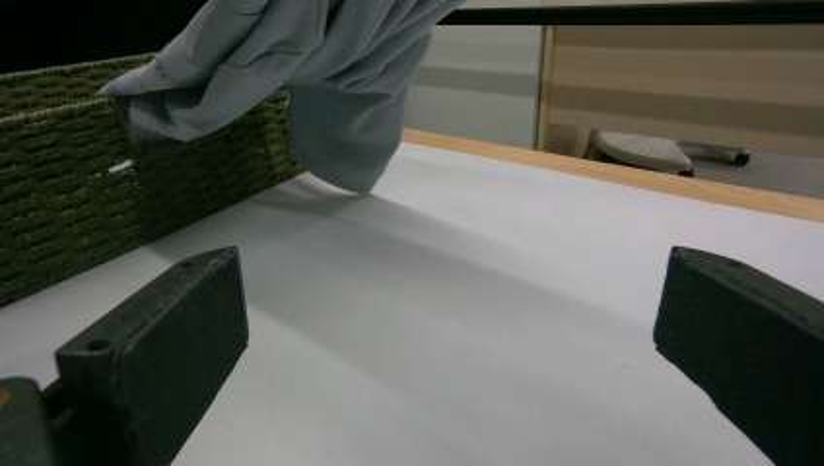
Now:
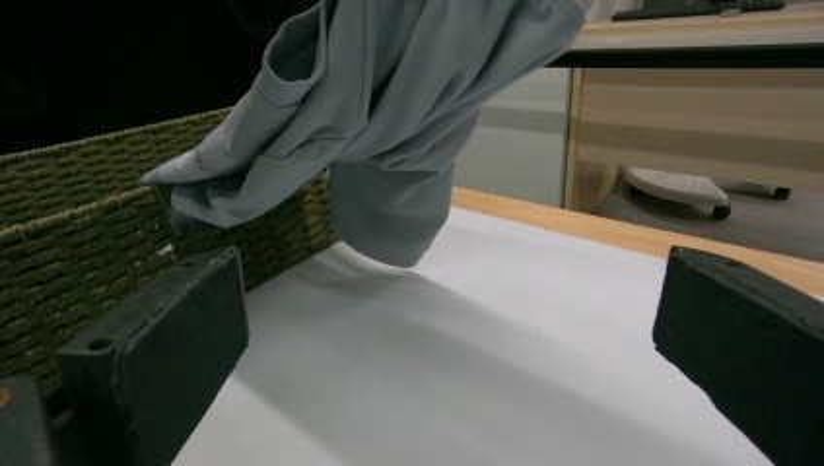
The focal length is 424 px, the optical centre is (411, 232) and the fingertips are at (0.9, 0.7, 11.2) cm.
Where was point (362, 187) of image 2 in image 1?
[320, 113]
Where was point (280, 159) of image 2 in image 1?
[241, 68]
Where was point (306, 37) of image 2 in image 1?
out of view
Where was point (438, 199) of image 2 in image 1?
[391, 123]
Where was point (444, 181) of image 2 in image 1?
[396, 105]
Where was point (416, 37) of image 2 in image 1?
out of view
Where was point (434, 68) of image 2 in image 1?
out of view
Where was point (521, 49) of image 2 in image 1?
out of view
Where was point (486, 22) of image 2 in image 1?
out of view
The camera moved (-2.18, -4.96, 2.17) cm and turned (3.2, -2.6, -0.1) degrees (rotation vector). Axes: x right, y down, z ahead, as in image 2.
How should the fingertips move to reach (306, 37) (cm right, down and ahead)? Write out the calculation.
Match in image 1: out of view, so can't triangulate
Estimated depth ≈ 19.8 cm
Right of the camera = (x - centre x) × depth / focal length = (306 - 411) × 19.8 / 424 = -4.9 cm
Down from the camera = (y - centre y) × depth / focal length = (37 - 232) × 19.8 / 424 = -9.1 cm
From the fingertips = (right, down, depth) - fingertips = (-4.9, -9.1, 19.8) - (0.9, 0.7, 11.2) = (-5.8, -9.8, 8.6) cm
Between the fingers? no
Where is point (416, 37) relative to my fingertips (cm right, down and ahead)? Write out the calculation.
Match in image 1: out of view, so can't triangulate
Estimated depth ≈ 19.2 cm
Right of the camera = (x - centre x) × depth / focal length = (416 - 411) × 19.2 / 424 = 0.2 cm
Down from the camera = (y - centre y) × depth / focal length = (37 - 232) × 19.2 / 424 = -8.8 cm
From the fingertips = (right, down, depth) - fingertips = (0.2, -8.8, 19.2) - (0.9, 0.7, 11.2) = (-0.7, -9.5, 8.0) cm
Between the fingers? no
